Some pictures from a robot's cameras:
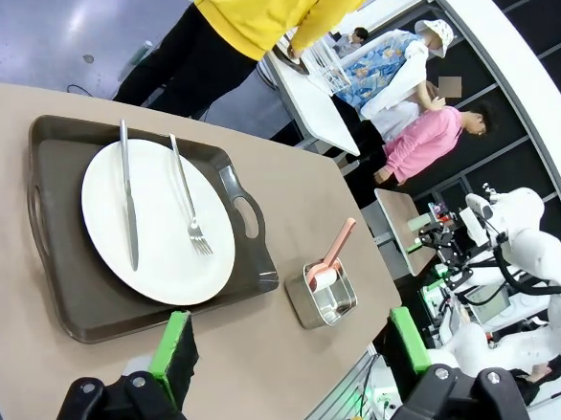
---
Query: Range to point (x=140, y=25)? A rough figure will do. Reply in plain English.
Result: 2.2 m.
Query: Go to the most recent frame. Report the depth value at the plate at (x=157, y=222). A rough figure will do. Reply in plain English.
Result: I'd estimate 0.5 m.
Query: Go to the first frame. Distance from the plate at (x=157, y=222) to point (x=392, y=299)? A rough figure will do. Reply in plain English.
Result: Just about 0.9 m.
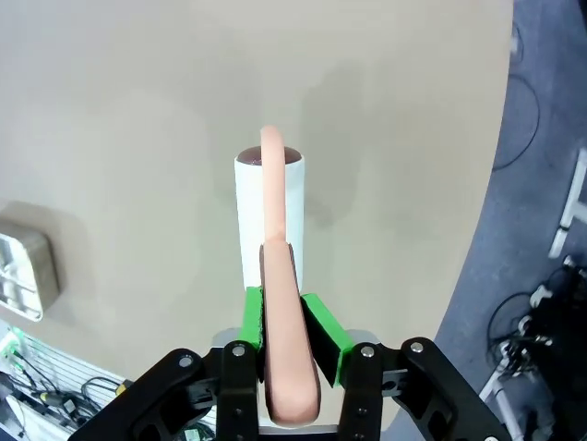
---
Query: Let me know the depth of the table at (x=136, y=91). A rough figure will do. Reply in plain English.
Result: 0.3 m or so.
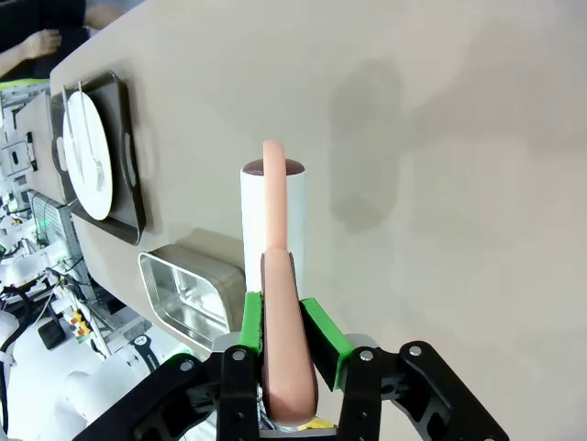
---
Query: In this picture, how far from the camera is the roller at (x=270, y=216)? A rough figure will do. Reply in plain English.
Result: I'd estimate 0.2 m.
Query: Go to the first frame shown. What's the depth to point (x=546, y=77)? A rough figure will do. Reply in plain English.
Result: It's roughly 2.9 m from the lens.
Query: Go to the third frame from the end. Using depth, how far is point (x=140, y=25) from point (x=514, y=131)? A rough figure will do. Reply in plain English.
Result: Roughly 3.9 m in a straight line.
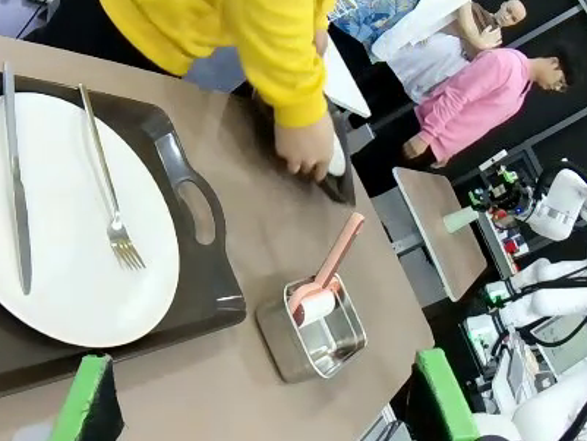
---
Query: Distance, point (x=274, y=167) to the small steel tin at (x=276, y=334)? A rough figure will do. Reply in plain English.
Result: Roughly 0.4 m.
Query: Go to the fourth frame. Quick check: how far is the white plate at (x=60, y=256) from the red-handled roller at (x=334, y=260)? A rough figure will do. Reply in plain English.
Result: About 0.4 m, straight-line.
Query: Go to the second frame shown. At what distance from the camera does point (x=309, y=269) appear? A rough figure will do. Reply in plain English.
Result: 0.3 m, roughly.
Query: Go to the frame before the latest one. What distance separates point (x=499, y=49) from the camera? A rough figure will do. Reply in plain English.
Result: Estimated at 0.2 m.
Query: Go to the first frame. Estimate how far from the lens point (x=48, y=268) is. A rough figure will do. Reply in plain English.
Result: Point (x=48, y=268) sits about 0.3 m away.
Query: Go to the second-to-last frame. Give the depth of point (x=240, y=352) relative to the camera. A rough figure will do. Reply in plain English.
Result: I'd say 0.1 m.
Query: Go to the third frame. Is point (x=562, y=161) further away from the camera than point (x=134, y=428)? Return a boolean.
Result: true
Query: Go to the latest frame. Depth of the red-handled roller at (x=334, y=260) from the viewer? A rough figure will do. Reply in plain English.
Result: Around 0.7 m.
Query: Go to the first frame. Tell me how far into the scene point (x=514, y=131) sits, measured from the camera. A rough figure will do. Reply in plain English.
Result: Approximately 3.3 m.
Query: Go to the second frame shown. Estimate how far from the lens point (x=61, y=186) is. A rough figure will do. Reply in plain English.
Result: Depth: 0.4 m.
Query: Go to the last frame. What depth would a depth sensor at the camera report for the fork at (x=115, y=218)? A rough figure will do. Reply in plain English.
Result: Roughly 0.5 m from the viewpoint.
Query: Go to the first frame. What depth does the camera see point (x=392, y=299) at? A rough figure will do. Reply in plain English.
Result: 1.1 m, roughly.
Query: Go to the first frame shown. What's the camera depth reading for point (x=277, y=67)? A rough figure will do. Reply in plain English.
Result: Roughly 1.4 m.
